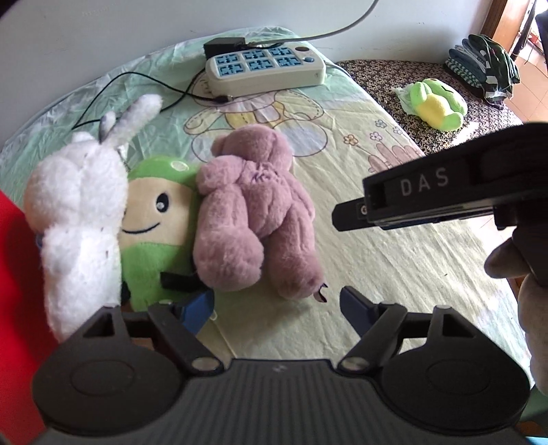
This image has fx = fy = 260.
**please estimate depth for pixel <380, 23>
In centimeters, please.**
It's 51 cm away.

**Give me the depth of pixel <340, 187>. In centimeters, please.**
About 24 cm from the camera.

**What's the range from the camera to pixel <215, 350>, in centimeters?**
Roughly 17 cm.

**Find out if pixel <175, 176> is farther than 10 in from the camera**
nope

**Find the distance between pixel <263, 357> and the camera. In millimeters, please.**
Close to 172 mm.

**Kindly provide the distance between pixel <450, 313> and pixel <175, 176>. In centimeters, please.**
Just about 18 cm.

